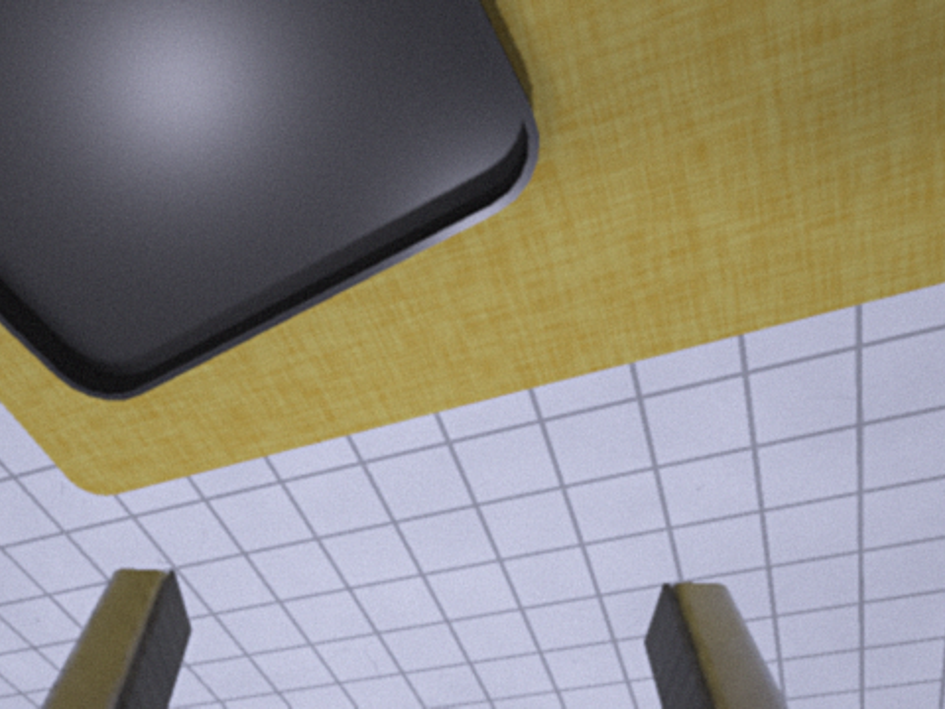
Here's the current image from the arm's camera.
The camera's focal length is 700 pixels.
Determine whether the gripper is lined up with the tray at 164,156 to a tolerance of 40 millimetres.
No.
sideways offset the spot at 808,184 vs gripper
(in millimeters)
Right 110 millimetres.
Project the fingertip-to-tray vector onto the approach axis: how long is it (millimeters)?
About 131 millimetres.
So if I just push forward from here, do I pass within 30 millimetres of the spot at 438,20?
No.
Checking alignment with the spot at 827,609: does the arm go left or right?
Right.
